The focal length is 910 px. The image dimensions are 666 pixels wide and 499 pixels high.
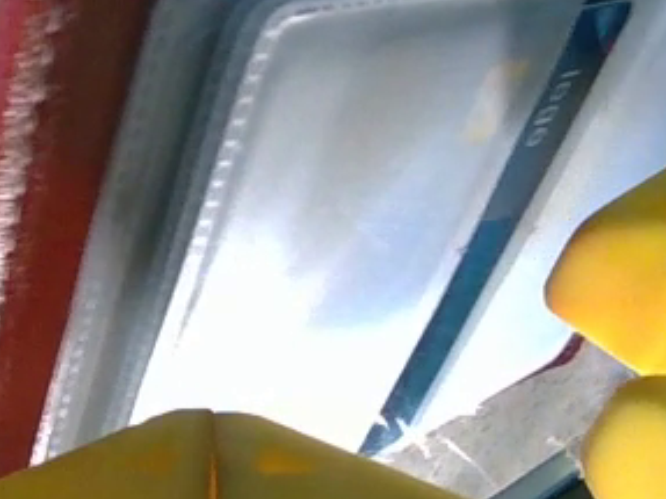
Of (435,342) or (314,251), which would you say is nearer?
(314,251)

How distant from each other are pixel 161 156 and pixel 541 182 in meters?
0.07

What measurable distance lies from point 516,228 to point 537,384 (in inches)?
5.09

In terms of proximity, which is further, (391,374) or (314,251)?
(391,374)

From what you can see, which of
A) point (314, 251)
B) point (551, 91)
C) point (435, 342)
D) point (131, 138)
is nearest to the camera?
point (131, 138)

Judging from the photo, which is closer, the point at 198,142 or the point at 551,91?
the point at 198,142

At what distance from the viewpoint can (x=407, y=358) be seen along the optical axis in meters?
0.14

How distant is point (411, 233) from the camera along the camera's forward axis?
11.4 cm

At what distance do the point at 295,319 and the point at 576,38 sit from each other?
0.05 metres

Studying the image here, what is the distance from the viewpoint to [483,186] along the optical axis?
0.12 metres

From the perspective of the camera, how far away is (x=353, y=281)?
0.11m

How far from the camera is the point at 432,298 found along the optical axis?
132 millimetres

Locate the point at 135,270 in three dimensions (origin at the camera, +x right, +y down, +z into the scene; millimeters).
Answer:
(-18, 2, 83)

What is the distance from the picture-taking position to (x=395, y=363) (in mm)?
137

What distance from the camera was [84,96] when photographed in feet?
0.22

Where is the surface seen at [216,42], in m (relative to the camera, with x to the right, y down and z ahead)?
(-0.009, -0.017, 0.073)

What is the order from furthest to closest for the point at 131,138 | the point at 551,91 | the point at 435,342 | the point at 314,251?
the point at 435,342
the point at 551,91
the point at 314,251
the point at 131,138

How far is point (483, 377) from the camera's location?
6.68 inches

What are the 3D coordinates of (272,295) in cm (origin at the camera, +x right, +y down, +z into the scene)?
(-0.7, 0.5, 10.0)

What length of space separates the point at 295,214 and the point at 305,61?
0.02 meters

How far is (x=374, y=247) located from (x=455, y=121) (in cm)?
1.8

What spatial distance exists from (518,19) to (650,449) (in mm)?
48

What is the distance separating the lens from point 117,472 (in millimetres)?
76
